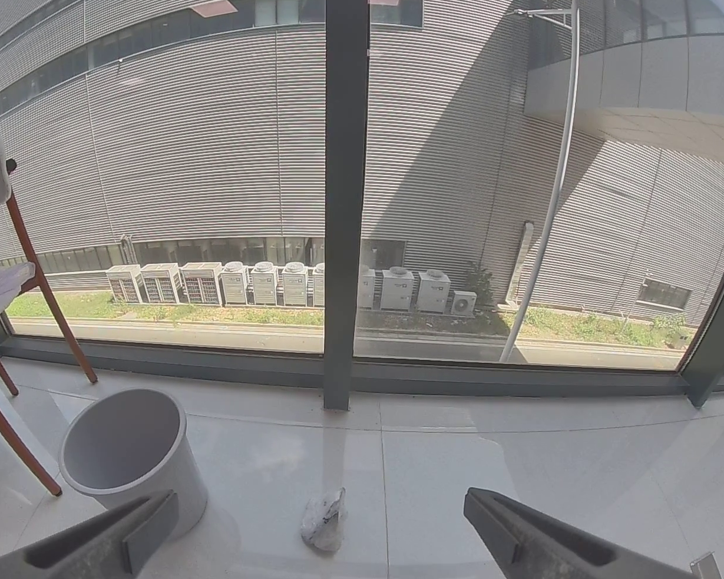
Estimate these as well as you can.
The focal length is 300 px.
[request] camera to point x=589, y=406 distance pls
Options: 376 millimetres | 796 millimetres | 177 millimetres
[reply] 796 millimetres
[request] Estimate the true distance between point x=389, y=228 and point x=483, y=181.
Options: 243 millimetres | 509 millimetres | 1066 millimetres
[reply] 243 millimetres
[request] Tell me the distance between the camera and point x=469, y=186.
Options: 1398 millimetres | 485 millimetres | 982 millimetres | 690 millimetres
[reply] 690 millimetres
[request] What distance separates point x=320, y=502 from the camera?
Options: 100 millimetres | 214 millimetres | 47 millimetres | 456 millimetres
[reply] 456 millimetres
[request] dist point x=320, y=502 to point x=466, y=277?
Options: 932 millimetres | 272 millimetres | 410 millimetres | 618 millimetres
[reply] 618 millimetres
[request] Compared with point x=466, y=277, is point x=458, y=556 closer to the camera?
Options: Yes | No
[reply] Yes
[request] Where along the depth axis is point x=483, y=181, counting from the camera?
Options: 685 millimetres | 466 millimetres
[reply] 685 millimetres
